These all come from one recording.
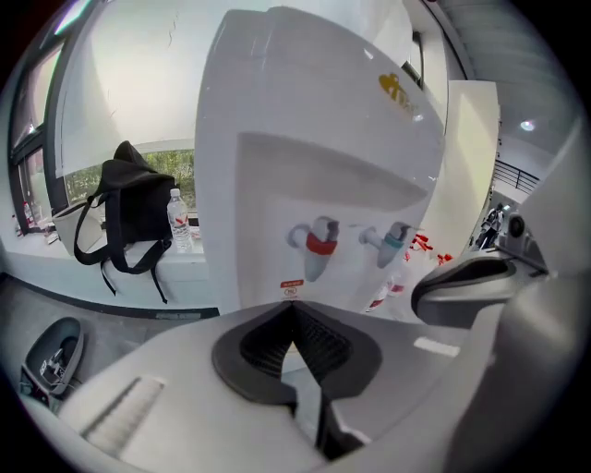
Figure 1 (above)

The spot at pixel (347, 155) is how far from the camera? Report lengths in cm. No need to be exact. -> In camera coordinates, the spot at pixel (347, 155) has a depth of 12 cm.
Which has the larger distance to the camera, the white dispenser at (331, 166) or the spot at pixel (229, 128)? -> Seen from the camera, of the white dispenser at (331, 166) and the spot at pixel (229, 128) the further one is the white dispenser at (331, 166).
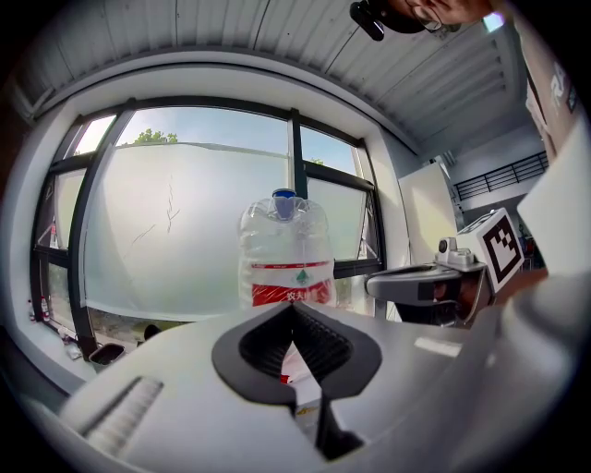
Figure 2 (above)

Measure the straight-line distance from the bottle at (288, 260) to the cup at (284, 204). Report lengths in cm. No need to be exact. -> The estimated distance from the cup at (284, 204) to the bottle at (288, 260) is 12 cm.
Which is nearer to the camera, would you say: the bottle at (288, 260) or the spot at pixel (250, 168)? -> Of the two, the bottle at (288, 260) and the spot at pixel (250, 168), the one nearest the camera is the bottle at (288, 260).
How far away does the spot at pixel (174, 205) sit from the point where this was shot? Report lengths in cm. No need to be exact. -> The camera's distance to the spot at pixel (174, 205) comes out to 74 cm.
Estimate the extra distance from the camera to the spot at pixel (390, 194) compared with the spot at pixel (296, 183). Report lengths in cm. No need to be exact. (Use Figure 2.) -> Depth-wise, the spot at pixel (390, 194) exceeds the spot at pixel (296, 183) by 23 cm.
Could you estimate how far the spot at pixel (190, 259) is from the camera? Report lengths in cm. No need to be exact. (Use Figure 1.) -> The camera's distance to the spot at pixel (190, 259) comes out to 51 cm.
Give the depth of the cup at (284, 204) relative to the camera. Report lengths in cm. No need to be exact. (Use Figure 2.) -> The distance from the camera to the cup at (284, 204) is 30 cm.
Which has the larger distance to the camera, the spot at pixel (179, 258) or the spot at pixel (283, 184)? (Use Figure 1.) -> Of the spot at pixel (179, 258) and the spot at pixel (283, 184), the more distant from the viewpoint is the spot at pixel (179, 258).
